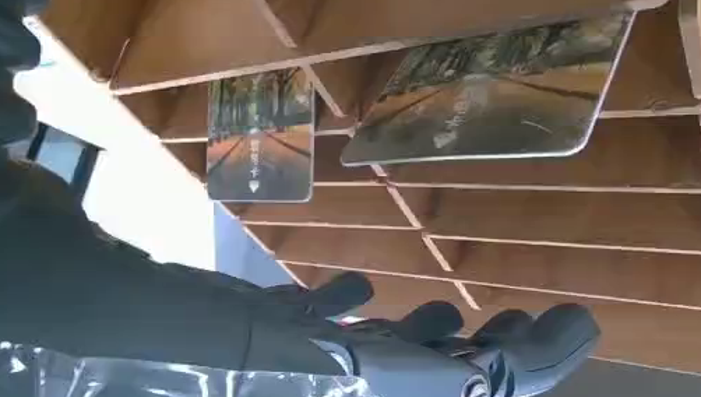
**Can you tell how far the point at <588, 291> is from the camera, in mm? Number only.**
187

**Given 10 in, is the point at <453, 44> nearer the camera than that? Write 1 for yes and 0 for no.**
1

